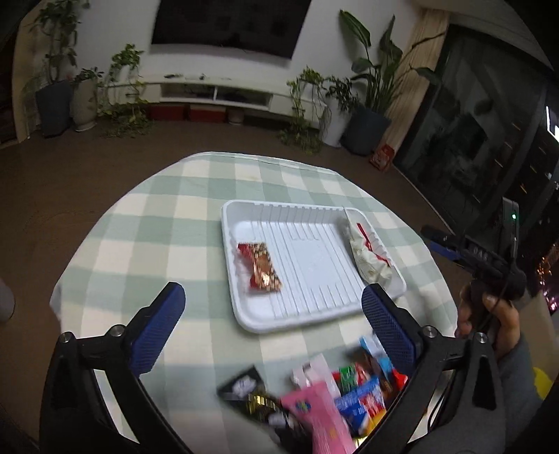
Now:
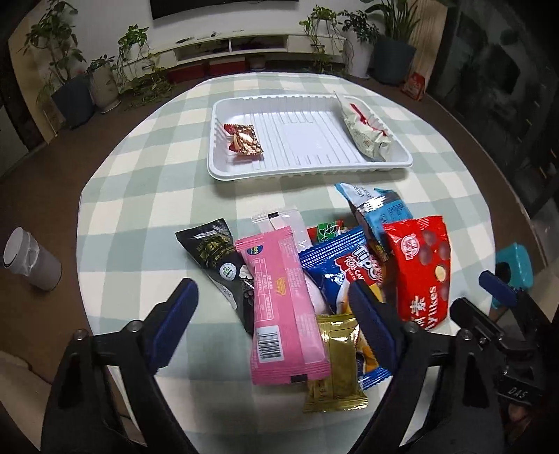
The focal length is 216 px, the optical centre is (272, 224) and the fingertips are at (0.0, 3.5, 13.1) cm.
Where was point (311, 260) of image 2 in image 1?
[344, 406]
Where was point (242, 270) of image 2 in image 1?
[289, 419]
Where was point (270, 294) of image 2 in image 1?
[327, 442]
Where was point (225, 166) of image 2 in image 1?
[243, 300]
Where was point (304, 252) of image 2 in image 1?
[338, 400]
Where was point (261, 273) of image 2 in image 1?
[317, 427]
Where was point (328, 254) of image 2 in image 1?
[356, 399]
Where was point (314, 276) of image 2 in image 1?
[346, 415]
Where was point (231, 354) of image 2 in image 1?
out of view
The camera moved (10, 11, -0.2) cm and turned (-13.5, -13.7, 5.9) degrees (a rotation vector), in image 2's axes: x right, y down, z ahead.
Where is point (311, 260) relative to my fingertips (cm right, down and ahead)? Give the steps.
Match in image 1: (344, 406)
Lens distortion: too large to triangulate
Estimated depth ≈ 17.5 cm
Right of the camera = (x - centre x) · depth / focal length = (311 - 272) · 17.5 / 216 = 3.2 cm
Down from the camera = (y - centre y) · depth / focal length = (260 - 224) · 17.5 / 216 = 2.9 cm
Offset = (right, down, depth) - fingertips = (3.2, 2.9, 17.5) - (0.0, 3.5, 13.1) = (3.2, -0.6, 4.4) cm
Between the fingers? no
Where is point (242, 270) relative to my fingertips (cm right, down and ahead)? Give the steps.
Match in image 1: (289, 419)
Lens distortion: too large to triangulate
Estimated depth ≈ 17.9 cm
Right of the camera = (x - centre x) · depth / focal length = (242 - 272) · 17.9 / 216 = -2.5 cm
Down from the camera = (y - centre y) · depth / focal length = (270 - 224) · 17.9 / 216 = 3.8 cm
Offset = (right, down, depth) - fingertips = (-2.5, 3.8, 17.9) - (0.0, 3.5, 13.1) = (-2.5, 0.3, 4.8) cm
Between the fingers? no
